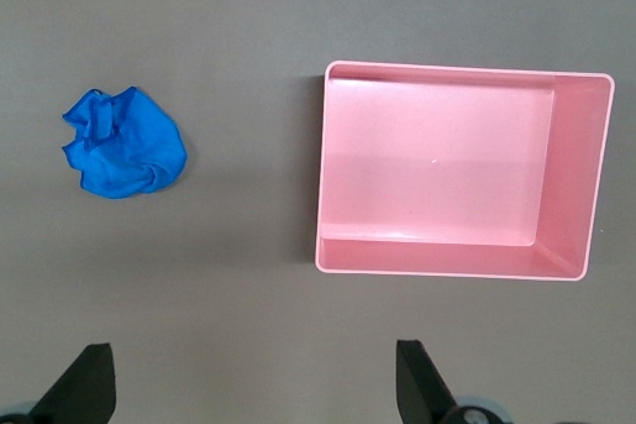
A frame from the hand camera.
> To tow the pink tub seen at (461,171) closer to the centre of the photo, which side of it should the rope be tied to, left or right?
left
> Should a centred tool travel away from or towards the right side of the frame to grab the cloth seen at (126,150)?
away from
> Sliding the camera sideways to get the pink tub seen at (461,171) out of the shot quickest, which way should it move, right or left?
left
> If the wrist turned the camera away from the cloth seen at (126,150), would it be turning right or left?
right
